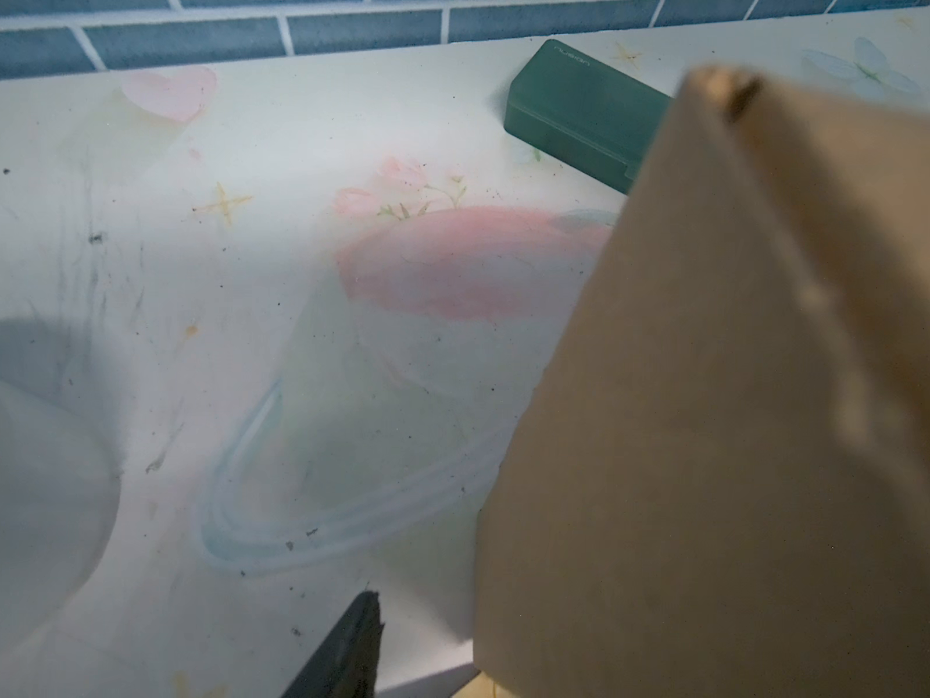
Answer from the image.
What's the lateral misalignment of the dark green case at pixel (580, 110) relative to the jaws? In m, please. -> 0.070m right
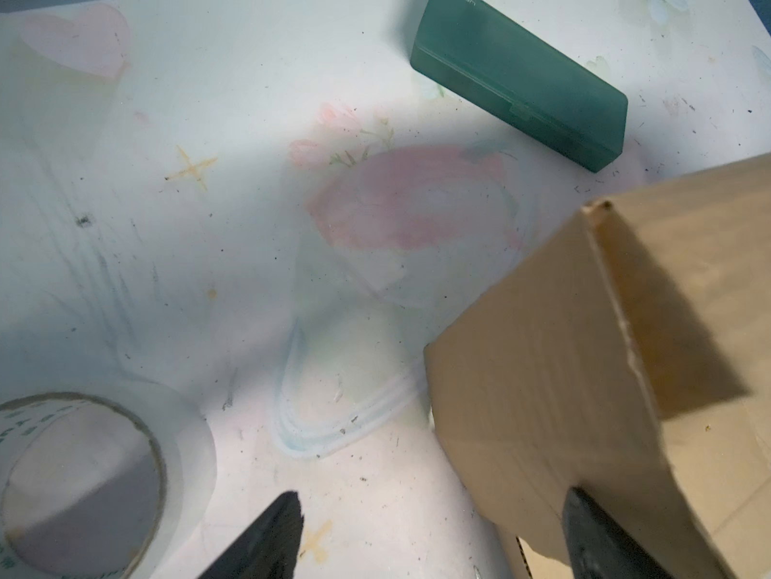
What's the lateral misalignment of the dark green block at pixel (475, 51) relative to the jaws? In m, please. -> 0.041m right
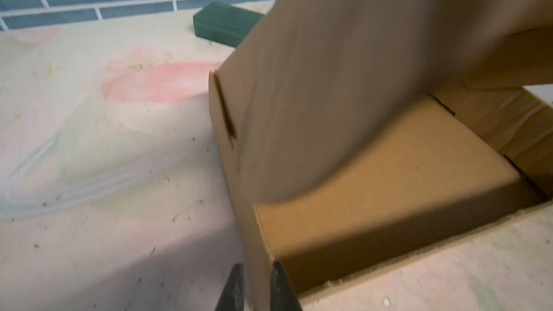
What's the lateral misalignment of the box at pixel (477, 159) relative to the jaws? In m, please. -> 0.216m right
